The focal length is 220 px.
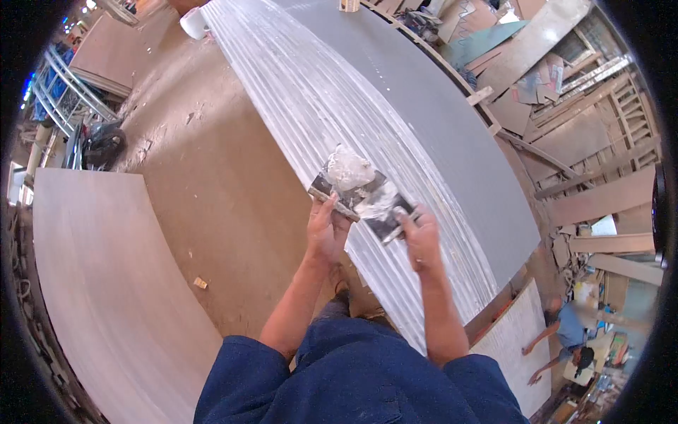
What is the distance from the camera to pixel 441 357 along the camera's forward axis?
32.3 cm

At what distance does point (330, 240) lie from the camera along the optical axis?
367 mm

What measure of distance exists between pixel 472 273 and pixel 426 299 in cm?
40.2

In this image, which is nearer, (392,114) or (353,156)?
(353,156)

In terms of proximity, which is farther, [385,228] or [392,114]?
[392,114]

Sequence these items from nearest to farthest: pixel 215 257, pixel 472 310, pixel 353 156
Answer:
1. pixel 353 156
2. pixel 472 310
3. pixel 215 257

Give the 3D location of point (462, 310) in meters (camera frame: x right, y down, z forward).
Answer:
(0.424, 0.335, 0.608)

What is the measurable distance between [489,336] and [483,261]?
34.24 inches

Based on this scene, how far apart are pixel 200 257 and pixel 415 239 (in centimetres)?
150.6

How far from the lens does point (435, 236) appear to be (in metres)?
0.350

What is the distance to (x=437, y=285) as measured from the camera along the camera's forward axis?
13.15 inches

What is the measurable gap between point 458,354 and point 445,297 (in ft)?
0.455

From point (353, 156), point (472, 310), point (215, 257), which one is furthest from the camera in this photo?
point (215, 257)

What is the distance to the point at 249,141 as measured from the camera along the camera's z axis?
1.467 m

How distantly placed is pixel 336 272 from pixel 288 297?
982 millimetres

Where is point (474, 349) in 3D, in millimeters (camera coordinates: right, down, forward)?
(875, 883, 987)

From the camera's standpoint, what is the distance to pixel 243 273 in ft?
4.437

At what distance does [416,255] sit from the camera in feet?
1.125

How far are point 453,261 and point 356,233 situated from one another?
337mm

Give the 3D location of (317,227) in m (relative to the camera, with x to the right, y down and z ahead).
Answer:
(-0.035, 0.023, 0.358)

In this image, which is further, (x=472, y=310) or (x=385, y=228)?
(x=472, y=310)

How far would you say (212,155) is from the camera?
1397 millimetres

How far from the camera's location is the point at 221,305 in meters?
1.290
